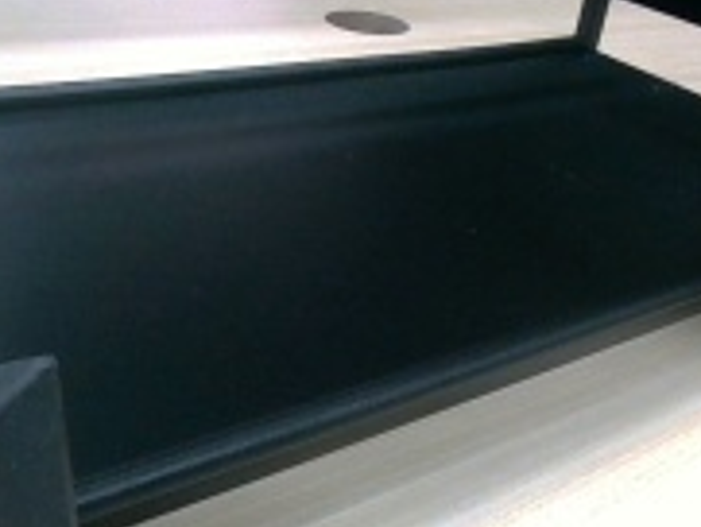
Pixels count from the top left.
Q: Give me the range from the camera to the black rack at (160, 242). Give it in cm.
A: roughly 18.9 cm
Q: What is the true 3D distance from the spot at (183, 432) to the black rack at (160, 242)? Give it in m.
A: roughly 0.065 m
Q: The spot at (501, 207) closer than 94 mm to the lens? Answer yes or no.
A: no
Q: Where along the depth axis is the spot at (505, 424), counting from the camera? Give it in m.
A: roughly 0.161 m
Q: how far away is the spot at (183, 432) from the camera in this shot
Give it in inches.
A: roughly 5.3 in
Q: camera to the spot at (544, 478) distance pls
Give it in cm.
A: roughly 14.8 cm
